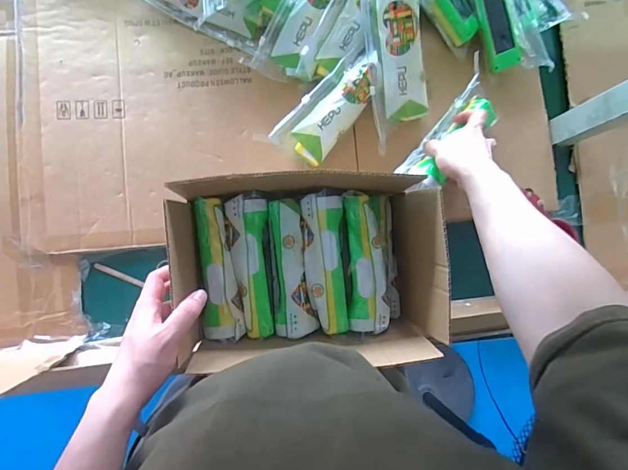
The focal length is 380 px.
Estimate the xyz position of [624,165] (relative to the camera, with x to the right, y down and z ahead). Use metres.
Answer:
(0.412, -0.093, 0.509)

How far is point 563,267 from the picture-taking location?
1.038 ft

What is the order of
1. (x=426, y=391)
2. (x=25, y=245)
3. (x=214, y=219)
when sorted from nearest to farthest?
(x=214, y=219), (x=25, y=245), (x=426, y=391)

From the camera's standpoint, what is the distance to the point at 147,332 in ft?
1.172

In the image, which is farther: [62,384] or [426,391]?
[426,391]

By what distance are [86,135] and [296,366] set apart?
1.511ft

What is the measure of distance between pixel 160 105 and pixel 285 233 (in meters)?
0.291

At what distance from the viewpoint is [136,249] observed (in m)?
0.554

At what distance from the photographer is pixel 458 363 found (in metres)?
1.318

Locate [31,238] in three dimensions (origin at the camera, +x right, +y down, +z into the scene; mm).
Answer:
(-388, 4, 527)

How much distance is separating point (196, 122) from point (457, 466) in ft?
1.725

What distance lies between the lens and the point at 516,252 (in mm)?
347

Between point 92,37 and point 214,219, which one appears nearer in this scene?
point 214,219

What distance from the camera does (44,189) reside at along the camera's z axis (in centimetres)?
53.2

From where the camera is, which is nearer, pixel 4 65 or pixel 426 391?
pixel 4 65

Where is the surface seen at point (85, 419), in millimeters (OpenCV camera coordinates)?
(-194, 157, 326)

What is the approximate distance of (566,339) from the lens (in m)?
0.269

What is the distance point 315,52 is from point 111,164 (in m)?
0.332

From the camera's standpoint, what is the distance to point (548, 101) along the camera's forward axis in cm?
61.9

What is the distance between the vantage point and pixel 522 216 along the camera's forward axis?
1.222 feet

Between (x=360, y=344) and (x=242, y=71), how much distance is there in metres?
0.429

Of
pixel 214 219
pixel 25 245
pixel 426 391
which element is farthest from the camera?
pixel 426 391

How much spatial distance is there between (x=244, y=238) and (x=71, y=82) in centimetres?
36.6
